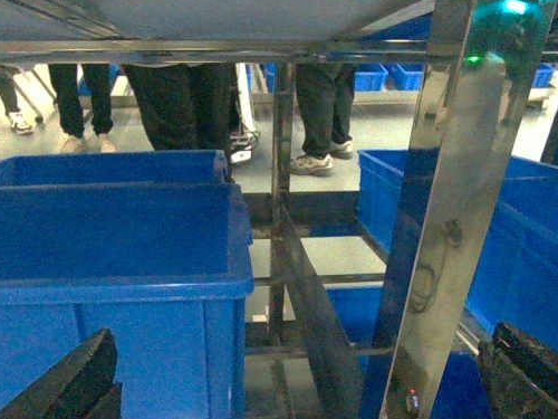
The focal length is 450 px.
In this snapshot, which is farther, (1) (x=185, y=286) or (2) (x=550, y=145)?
(2) (x=550, y=145)

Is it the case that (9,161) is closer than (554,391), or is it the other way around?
(554,391)

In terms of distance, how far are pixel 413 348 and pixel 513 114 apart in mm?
148

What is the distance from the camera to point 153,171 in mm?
970

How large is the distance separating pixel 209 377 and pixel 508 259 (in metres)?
0.36

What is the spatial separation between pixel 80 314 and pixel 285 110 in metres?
0.70

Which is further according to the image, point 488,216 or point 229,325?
point 229,325

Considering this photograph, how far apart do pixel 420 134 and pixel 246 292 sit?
0.18 meters

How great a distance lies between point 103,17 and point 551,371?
0.31 meters

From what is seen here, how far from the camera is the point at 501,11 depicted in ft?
0.64

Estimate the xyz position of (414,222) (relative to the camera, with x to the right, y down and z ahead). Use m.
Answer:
(0.074, 0.008, 0.249)

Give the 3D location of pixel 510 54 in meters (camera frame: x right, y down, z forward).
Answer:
(0.101, -0.068, 0.203)

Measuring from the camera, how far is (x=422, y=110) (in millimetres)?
241

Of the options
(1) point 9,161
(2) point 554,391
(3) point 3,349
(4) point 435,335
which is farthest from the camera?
(1) point 9,161

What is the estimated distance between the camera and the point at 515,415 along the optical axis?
0.288ft

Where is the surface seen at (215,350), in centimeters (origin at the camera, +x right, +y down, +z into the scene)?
(-5.3, 11.8, 37.2)

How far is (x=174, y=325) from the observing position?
355mm

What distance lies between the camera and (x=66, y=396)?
0.256ft

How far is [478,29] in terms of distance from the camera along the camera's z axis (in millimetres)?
197

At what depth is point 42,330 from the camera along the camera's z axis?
0.34 metres

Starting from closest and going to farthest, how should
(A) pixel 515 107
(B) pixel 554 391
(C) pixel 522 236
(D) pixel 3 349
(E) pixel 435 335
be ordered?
(B) pixel 554 391 < (A) pixel 515 107 < (E) pixel 435 335 < (D) pixel 3 349 < (C) pixel 522 236

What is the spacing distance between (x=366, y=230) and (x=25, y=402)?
1003 mm

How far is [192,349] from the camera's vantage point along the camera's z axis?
0.37 meters
